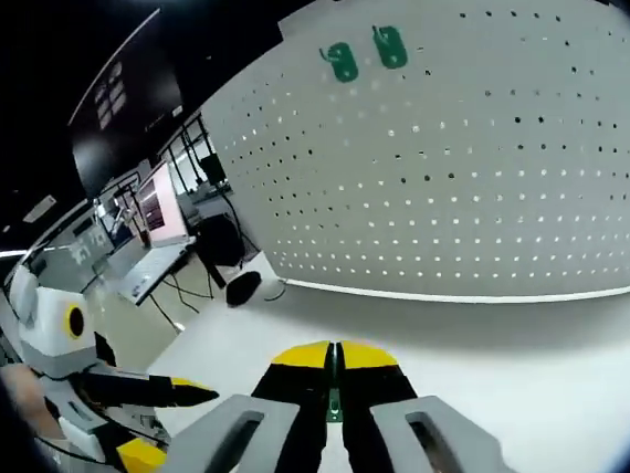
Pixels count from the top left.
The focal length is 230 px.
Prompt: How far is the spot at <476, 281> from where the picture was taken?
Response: 9.5 in.

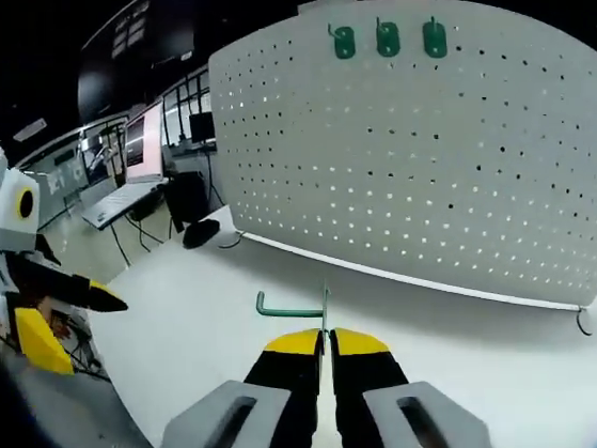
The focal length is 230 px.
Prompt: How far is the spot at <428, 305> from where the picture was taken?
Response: 9.8 in.

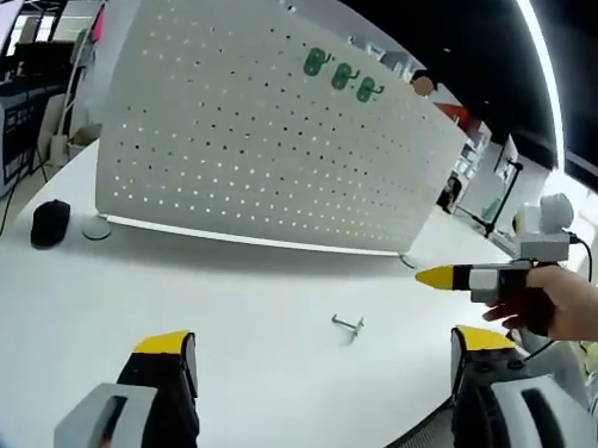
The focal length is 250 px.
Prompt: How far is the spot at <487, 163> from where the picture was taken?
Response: 157.9 in.

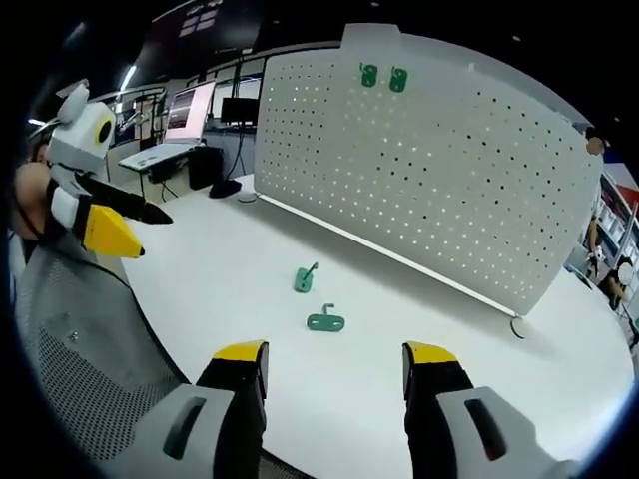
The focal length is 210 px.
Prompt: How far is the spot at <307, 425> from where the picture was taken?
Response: 5.6 in.

